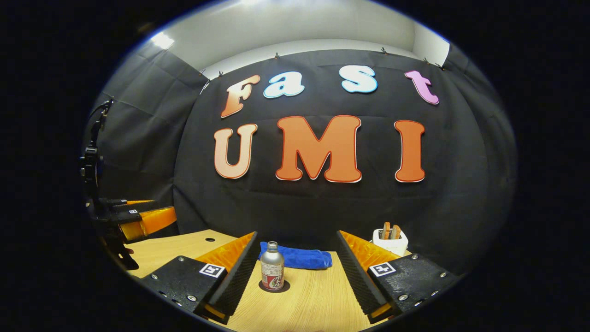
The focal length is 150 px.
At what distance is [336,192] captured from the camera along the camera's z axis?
0.52 m

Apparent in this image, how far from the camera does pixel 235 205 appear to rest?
62.7 centimetres

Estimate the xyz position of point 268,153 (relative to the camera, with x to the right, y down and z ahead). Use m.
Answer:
(-0.116, -0.078, 0.601)

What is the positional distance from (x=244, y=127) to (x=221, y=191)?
37.2 centimetres

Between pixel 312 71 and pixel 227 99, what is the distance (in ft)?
1.81

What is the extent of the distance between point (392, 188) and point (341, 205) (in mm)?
210

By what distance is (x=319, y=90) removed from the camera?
1.964ft

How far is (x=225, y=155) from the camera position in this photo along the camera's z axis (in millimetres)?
670

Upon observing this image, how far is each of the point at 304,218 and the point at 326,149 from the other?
313 millimetres

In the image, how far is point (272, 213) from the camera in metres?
0.58

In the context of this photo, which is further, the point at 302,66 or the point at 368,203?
the point at 302,66

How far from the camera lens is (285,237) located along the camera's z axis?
1.837ft

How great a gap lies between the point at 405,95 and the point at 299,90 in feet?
1.75

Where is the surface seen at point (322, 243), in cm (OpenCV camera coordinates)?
(10.6, 34.0, 52.5)

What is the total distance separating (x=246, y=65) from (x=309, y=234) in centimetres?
133.5

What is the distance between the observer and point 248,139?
637mm

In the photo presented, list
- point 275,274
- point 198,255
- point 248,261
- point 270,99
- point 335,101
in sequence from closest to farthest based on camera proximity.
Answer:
point 248,261
point 275,274
point 198,255
point 335,101
point 270,99

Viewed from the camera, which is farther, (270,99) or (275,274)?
(270,99)

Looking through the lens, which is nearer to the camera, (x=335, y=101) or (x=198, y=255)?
(x=198, y=255)

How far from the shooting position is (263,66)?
2.514 feet

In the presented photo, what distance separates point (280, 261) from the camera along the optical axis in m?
0.26

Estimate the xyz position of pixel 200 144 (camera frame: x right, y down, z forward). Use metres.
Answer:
(-0.576, -0.175, 0.731)

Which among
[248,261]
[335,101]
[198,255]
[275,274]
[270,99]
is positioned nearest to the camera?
[248,261]
